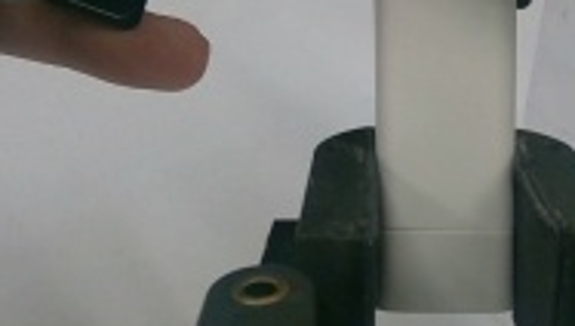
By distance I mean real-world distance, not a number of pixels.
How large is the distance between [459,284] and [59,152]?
0.808 ft

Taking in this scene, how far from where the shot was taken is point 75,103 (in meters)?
0.328

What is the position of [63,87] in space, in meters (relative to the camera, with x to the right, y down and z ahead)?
(-0.106, -0.037, 0.339)

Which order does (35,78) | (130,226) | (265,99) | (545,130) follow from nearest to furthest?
(545,130)
(130,226)
(265,99)
(35,78)

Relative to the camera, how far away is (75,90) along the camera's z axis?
1.101 ft

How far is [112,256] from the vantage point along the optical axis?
10.02 inches

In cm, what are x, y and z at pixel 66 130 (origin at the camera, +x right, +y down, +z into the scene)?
(-9.7, -1.5, 31.3)

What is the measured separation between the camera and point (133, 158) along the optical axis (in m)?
0.295

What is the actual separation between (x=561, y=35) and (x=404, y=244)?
0.435ft

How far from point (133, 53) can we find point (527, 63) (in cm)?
24.3

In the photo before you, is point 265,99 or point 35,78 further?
point 35,78

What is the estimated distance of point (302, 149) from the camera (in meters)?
0.293

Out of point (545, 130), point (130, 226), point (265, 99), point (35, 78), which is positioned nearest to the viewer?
point (545, 130)

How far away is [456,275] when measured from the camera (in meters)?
0.087

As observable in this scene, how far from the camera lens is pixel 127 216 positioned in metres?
0.269

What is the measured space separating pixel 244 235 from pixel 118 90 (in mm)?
117

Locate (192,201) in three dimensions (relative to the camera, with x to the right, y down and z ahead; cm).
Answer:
(-3.7, 1.5, 27.4)

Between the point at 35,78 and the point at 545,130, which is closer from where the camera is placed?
the point at 545,130

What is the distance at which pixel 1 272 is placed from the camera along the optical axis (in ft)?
0.828

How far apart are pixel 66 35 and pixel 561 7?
13.4 centimetres

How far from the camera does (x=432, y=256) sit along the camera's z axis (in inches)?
3.47

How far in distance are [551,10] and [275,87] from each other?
6.45 inches
